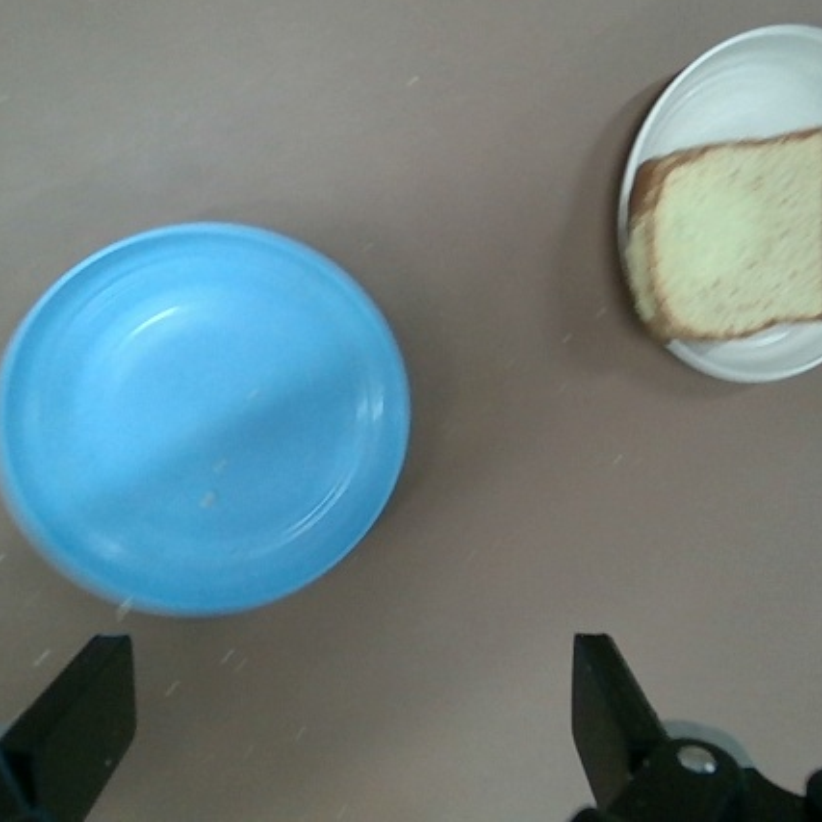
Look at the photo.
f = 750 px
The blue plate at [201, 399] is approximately 201 mm in width.
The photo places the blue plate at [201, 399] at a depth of 381 mm.
